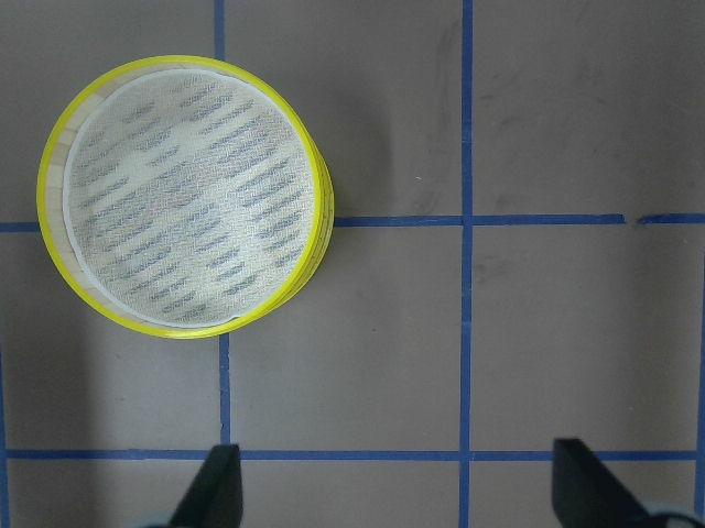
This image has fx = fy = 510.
**Question:** From where this photo was taken, how far away is the point at [432, 350]?
**Answer:** About 50.9 centimetres.

**Question:** the depth at the point at [34, 394]?
**Answer:** About 52.5 centimetres.

**Question:** Does the point at [148, 184] or the point at [597, 383] sit farther from the camera?
**Answer:** The point at [597, 383].

**Question:** Guess how far the point at [19, 450] is from the lens.
**Answer:** About 53.0 centimetres.

**Question:** closer to camera: the point at [562, 109] or the point at [118, 221]?
**Answer:** The point at [118, 221].

**Question:** Q: distance between the point at [19, 450] and the point at [148, 184]?
**Answer:** About 33.8 centimetres.

